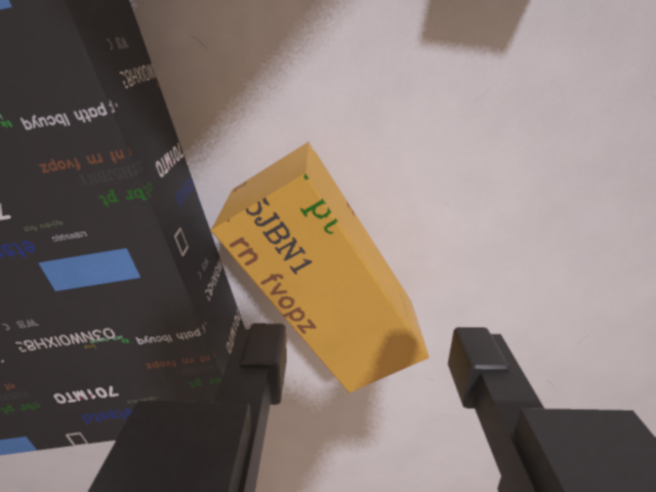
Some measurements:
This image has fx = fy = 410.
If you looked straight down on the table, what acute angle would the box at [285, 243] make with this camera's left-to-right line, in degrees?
58
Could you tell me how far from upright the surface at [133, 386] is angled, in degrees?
90
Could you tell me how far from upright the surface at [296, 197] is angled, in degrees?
90
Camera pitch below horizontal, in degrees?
61
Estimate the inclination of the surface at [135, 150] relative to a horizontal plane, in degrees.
90
